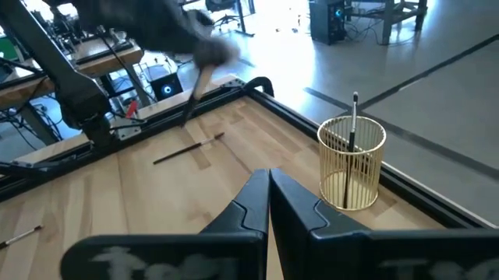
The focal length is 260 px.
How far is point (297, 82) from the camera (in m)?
2.566
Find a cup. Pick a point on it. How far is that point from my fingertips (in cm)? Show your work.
Where the fingertips would meet: pixel (273, 181), depth ≈ 10.9 cm
Cup: pixel (352, 164), depth ≈ 30.0 cm
Forward = object depth - fingertip depth = 30.0 - 10.9 = 19.1 cm
Right of the fingertips ≈ 11.3 cm
Down from the fingertips ≈ 1.3 cm
Straight-line distance = sqrt(forward^2 + right^2 + down^2) = sqrt(19.1^2 + 11.3^2 + 1.3^2) = 22.2 cm
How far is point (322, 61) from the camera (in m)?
2.870
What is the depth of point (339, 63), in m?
2.745
